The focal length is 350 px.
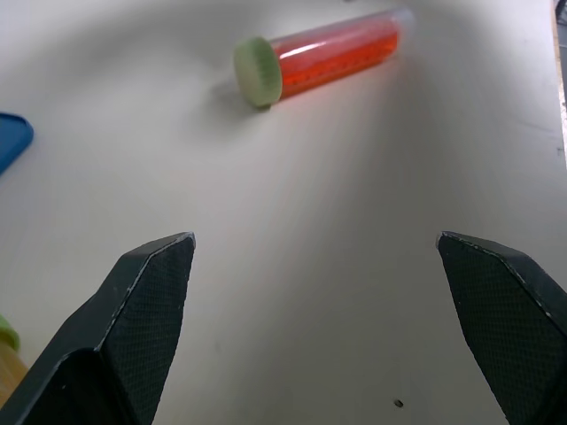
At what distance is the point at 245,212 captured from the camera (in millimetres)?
149

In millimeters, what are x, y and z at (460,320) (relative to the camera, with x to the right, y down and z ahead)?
(45, 27, 89)

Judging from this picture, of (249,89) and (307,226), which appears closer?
(307,226)

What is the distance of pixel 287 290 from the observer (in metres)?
0.127

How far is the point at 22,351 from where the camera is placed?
115mm

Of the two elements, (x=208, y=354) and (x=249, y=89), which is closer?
(x=208, y=354)

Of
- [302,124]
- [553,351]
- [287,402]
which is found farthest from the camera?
[302,124]

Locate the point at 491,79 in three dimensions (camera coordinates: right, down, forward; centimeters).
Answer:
(12.5, -8.2, 21.0)

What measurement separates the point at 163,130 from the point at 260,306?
10.9 centimetres

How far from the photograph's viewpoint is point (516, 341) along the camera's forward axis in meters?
0.068

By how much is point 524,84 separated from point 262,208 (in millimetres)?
179

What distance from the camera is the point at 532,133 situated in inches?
7.19

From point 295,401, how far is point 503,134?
168 millimetres

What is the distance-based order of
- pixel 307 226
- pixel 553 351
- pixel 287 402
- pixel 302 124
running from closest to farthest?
1. pixel 553 351
2. pixel 287 402
3. pixel 307 226
4. pixel 302 124

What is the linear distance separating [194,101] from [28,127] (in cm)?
8.4

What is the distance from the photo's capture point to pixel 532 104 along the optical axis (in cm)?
19.7

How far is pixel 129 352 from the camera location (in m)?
0.062

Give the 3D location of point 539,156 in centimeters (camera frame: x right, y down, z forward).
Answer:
(12.8, -2.9, 17.3)

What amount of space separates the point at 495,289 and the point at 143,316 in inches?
2.88

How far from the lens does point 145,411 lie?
0.065 metres

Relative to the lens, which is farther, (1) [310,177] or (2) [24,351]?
(1) [310,177]

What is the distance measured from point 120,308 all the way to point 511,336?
0.075m

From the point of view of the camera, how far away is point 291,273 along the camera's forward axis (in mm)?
132
